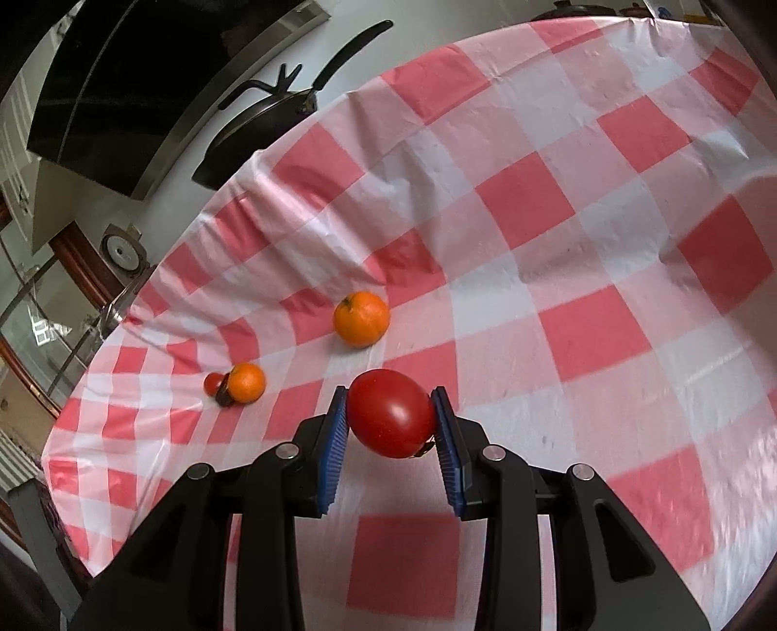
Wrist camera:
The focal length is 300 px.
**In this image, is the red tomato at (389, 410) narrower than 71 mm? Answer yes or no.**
yes

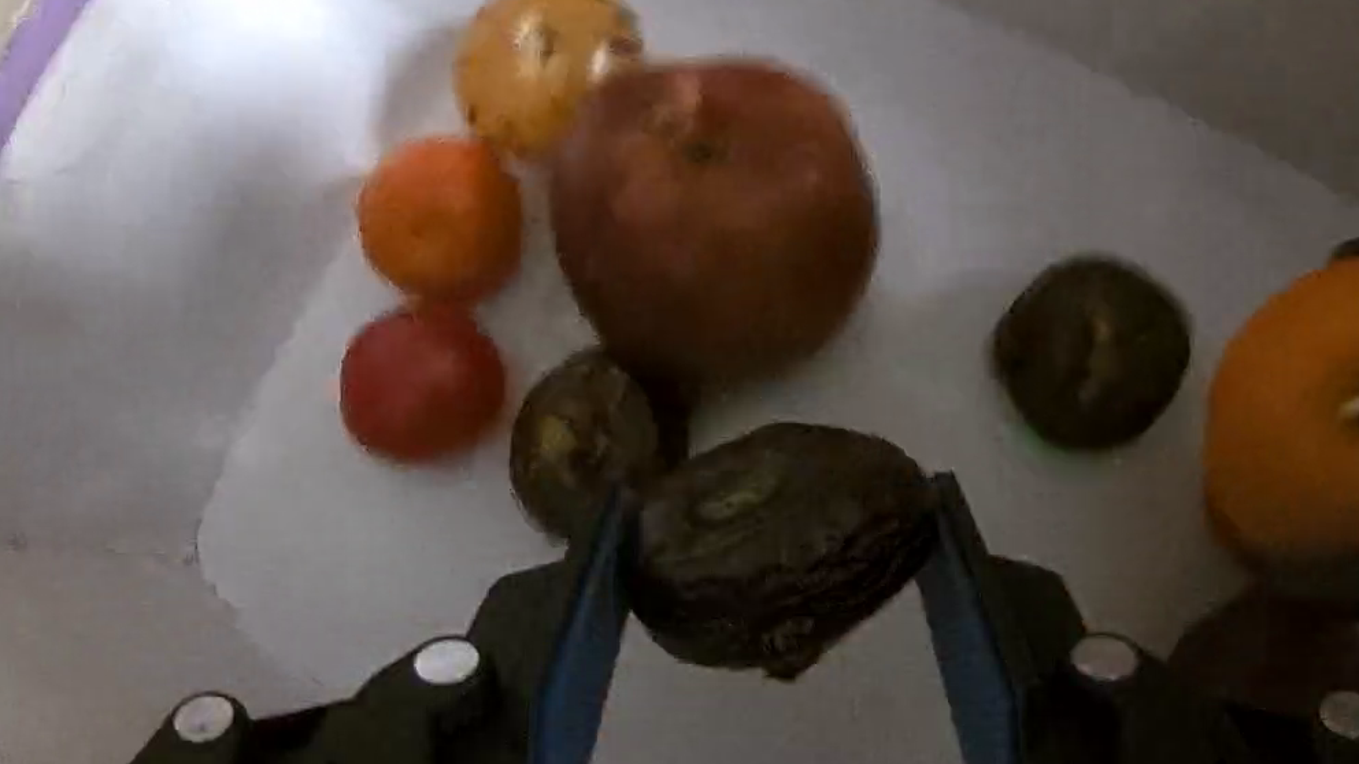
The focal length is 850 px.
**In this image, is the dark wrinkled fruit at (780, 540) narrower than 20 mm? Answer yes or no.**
no

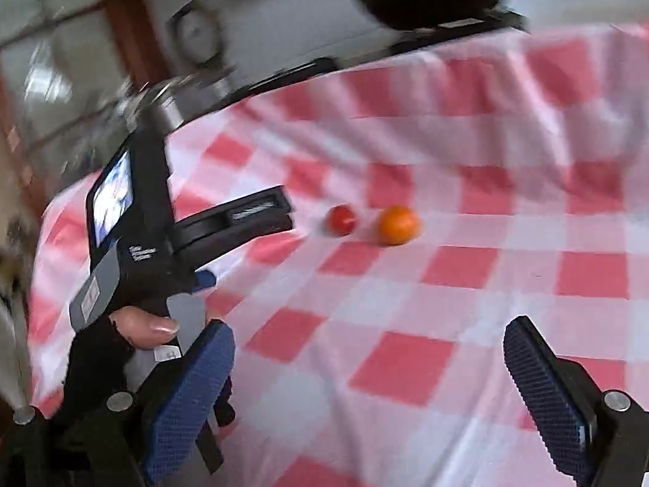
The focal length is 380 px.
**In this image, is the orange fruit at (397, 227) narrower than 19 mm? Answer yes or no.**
no

